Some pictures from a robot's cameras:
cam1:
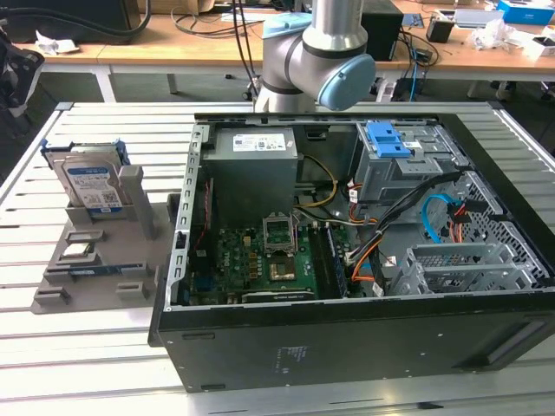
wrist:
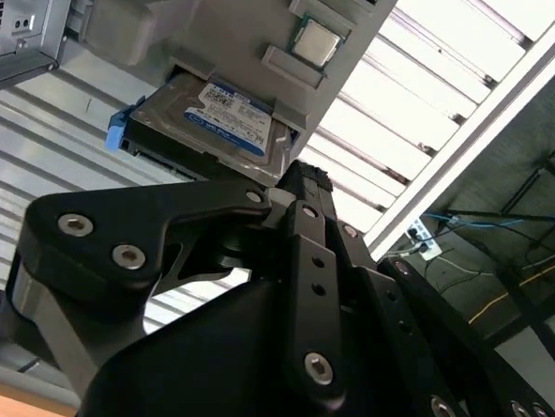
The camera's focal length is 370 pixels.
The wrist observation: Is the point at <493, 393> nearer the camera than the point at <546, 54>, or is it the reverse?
point at <493, 393>
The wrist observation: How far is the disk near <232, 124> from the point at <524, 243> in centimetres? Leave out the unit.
150.0
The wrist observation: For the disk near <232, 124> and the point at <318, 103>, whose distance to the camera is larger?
point at <318, 103>
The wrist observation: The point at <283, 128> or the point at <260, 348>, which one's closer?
point at <260, 348>
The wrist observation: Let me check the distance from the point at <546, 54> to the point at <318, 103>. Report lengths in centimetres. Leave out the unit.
20.3
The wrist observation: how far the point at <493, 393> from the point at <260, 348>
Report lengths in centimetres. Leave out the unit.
5.3
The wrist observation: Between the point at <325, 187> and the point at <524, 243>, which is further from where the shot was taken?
point at <524, 243>
